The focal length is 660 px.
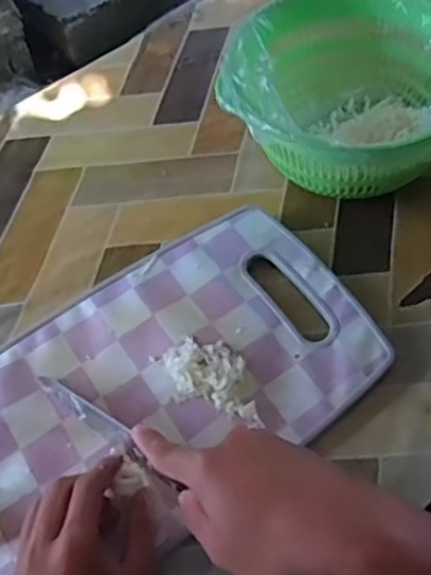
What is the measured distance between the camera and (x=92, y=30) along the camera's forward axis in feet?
7.86

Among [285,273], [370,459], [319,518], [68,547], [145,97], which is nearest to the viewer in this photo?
[319,518]

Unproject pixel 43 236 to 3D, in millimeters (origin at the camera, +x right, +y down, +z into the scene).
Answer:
(-167, -50, 648)

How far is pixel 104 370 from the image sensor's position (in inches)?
21.74

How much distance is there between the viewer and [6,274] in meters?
0.63

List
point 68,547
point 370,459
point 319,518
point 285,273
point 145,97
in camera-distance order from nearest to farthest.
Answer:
1. point 319,518
2. point 68,547
3. point 370,459
4. point 285,273
5. point 145,97

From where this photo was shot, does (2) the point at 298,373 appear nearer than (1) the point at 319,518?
No

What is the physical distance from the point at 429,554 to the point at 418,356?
0.22 m

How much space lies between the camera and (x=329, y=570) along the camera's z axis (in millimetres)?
348

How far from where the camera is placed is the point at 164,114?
723 mm

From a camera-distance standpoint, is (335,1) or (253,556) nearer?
(253,556)

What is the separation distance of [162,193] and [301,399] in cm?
26.2

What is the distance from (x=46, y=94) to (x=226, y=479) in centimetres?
53.8

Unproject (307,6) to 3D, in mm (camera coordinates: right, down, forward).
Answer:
(90, -274, 628)

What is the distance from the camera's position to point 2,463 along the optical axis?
1.706 ft

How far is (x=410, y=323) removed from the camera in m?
0.56

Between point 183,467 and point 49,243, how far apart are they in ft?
1.03

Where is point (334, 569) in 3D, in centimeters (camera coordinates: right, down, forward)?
(6.1, 14.4, 34.8)

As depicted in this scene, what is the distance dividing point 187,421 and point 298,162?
236mm

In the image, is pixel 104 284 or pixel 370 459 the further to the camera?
pixel 104 284

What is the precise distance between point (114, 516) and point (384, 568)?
8.49 inches

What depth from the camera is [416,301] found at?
0.57 meters

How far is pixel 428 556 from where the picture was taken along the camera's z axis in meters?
0.35
